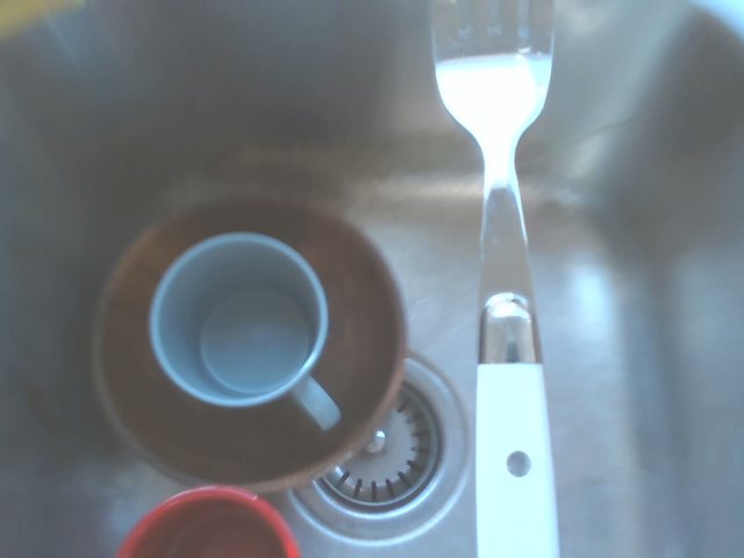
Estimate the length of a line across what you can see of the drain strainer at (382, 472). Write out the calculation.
Physical size ~ 7.7 cm
Opposite edges: (354, 505), (433, 415)
Size in the image = sqrt((433 - 354)**2 + (505 - 415)**2) = 120 px
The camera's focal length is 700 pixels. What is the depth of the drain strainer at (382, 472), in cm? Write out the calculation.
Distance from the camera = focal length * physical size / size in the image = 700 * 7.7 / 120 = 44.9 cm
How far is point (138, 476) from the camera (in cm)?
46.7
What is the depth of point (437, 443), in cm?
46.7
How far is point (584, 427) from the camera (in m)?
0.469
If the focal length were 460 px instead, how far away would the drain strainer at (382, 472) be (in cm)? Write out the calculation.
Distance from the camera = focal length * physical size / size in the image = 460 * 7.7 / 120 = 29.5 cm
